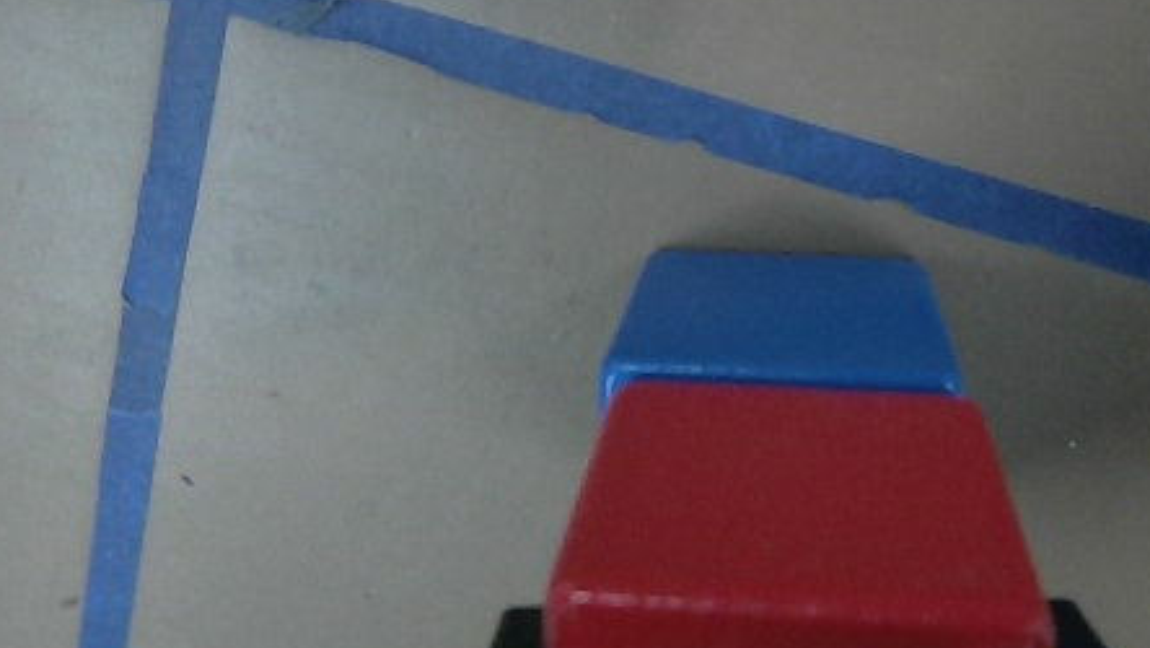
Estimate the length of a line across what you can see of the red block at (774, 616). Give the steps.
Real span ≈ 5.0 cm
Endpoints: (547, 616), (1047, 616)
Apparent span = 1047 − 547 = 500 px
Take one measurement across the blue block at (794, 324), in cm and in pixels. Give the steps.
Real span ≈ 4.8 cm
Endpoints: (620, 330), (941, 319)
Apparent span = √((941 − 620)² + (330 − 319)²) = 321 px
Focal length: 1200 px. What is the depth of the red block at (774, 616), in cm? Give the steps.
Distance = focal length × real span / apparent span = 1200 × 5.0 / 500 = 12.0 cm
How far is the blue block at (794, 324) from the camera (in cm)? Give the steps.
Distance = focal length × real span / apparent span = 1200 × 4.8 / 321 = 17.9 cm
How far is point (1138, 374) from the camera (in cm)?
20.8
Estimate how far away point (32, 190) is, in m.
0.215
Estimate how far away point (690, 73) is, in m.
0.199
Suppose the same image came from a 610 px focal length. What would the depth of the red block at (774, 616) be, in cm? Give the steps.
Distance = focal length × real span / apparent span = 610 × 5.0 / 500 = 6.1 cm
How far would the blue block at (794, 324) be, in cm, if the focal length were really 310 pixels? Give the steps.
Distance = focal length × real span / apparent span = 310 × 4.8 / 321 = 4.6 cm
